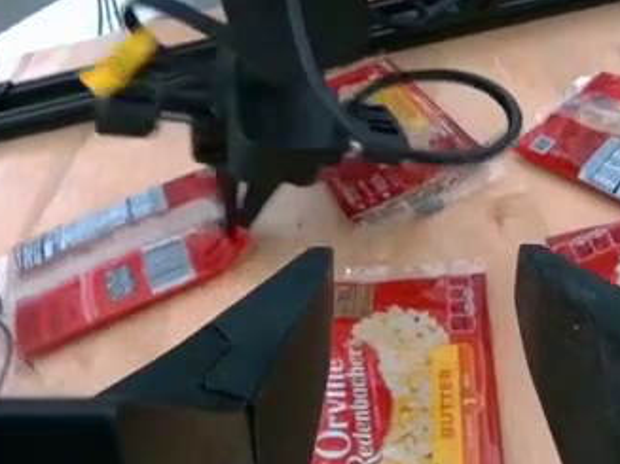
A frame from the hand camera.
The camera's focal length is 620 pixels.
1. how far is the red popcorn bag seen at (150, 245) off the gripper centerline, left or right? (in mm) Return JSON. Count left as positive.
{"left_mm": 161}
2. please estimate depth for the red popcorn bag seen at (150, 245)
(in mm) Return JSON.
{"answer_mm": 414}
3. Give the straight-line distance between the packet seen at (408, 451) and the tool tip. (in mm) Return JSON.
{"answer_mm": 197}
